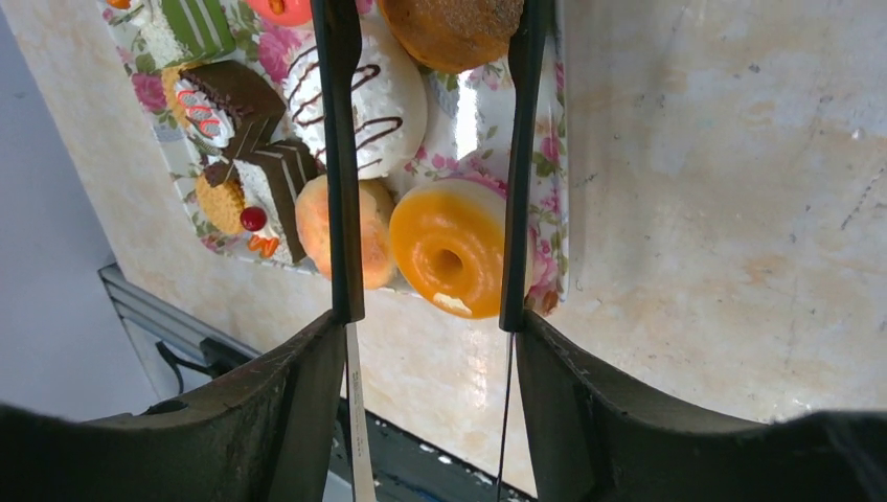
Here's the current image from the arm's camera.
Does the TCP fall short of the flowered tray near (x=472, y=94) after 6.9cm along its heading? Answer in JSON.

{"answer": true}

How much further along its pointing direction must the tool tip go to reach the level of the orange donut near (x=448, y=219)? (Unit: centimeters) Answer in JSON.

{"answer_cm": 5}

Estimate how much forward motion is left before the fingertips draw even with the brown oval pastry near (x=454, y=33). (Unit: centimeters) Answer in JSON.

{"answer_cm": 8}

